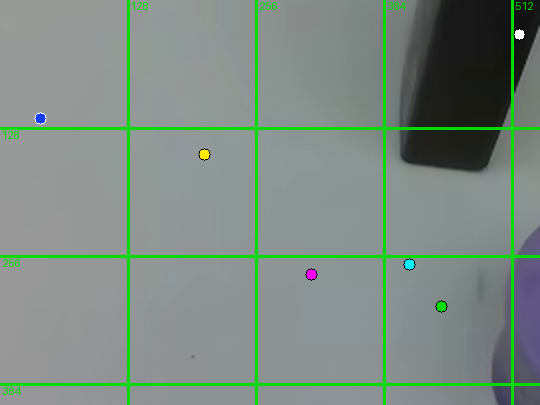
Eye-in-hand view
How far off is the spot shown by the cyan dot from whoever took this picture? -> 41.8 centimetres
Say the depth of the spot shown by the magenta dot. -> 41.4 centimetres
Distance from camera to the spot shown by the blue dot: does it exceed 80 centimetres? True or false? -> false
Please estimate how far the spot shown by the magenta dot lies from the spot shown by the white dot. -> 10.9 centimetres
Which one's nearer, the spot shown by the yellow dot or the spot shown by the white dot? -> the spot shown by the white dot
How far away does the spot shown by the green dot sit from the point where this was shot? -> 41.0 centimetres
